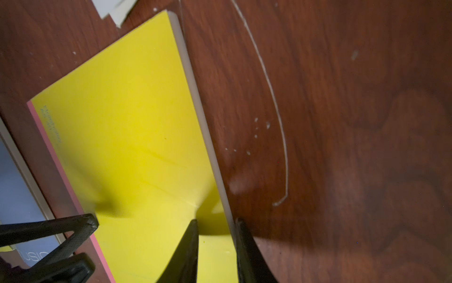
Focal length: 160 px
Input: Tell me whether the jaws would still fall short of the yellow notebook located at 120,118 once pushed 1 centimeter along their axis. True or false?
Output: true
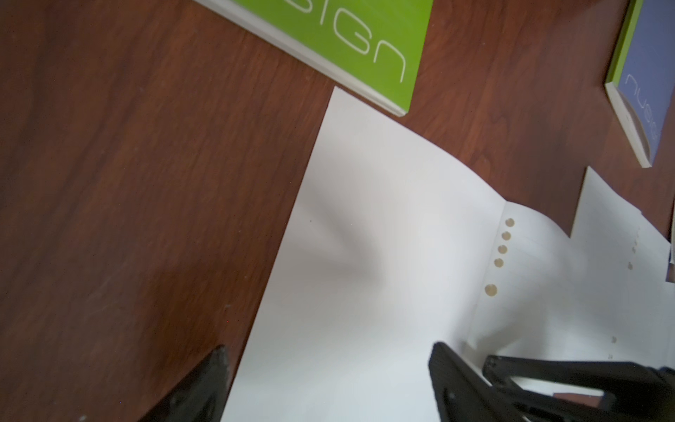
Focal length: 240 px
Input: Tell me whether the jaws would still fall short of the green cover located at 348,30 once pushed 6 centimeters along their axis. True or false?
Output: true
